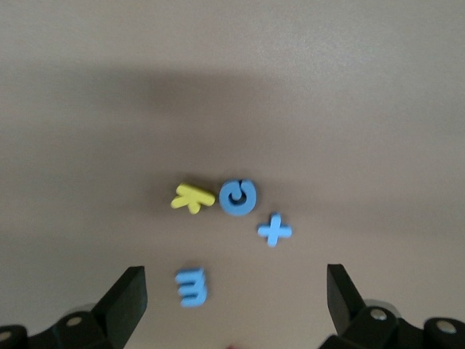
Q1. If the camera were centred on the blue E-like letter located at 193,286 and should pan to centre the blue cross-shaped letter located at 275,231, which pan direction would be an error, right or left?
A1. left

Q2. Would moving the yellow letter located at 193,198 leftward in the camera view bring it horizontally closer to the blue cross-shaped letter located at 275,231?
A2. no

Q3. Suppose the gripper picks items starting from the bottom of the frame and working up. Which of the yellow letter located at 193,198 or the blue E-like letter located at 193,286 does it pick second?
A3. the yellow letter

Q4. Could a small rightward step, from the camera's view, help line the gripper up with the yellow letter located at 193,198?
A4. no

